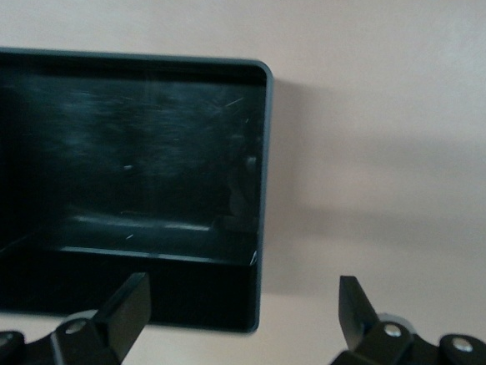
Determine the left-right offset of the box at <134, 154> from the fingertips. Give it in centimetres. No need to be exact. 13 centimeters to the left
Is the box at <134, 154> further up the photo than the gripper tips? yes
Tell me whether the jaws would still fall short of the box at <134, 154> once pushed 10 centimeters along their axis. yes
